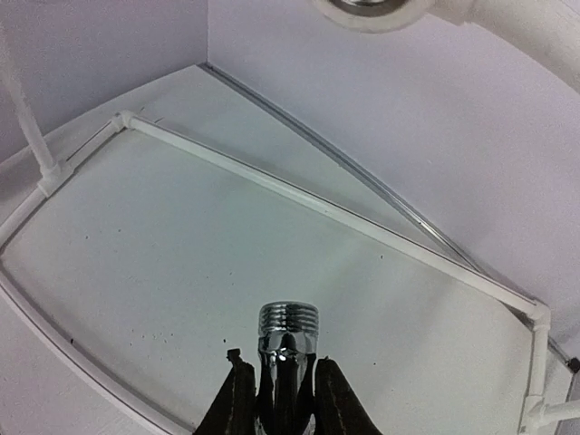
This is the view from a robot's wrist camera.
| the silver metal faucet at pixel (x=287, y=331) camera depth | 3.6 inches |
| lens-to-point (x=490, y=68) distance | 12.6 inches |
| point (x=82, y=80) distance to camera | 20.8 inches |
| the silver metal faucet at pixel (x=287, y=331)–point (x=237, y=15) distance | 27.5 inches |
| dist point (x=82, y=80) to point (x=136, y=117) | 7.1 inches |
